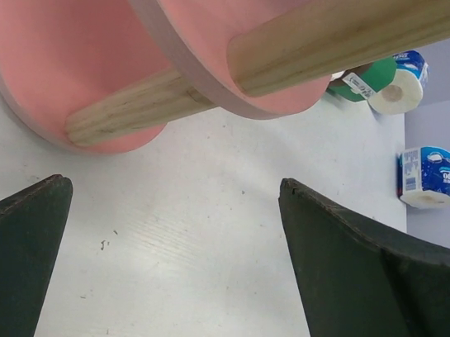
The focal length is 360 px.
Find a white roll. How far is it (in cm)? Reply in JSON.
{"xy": [397, 99], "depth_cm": 73.8}
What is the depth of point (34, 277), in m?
0.116
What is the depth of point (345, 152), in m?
0.663
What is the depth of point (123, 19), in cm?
33.2
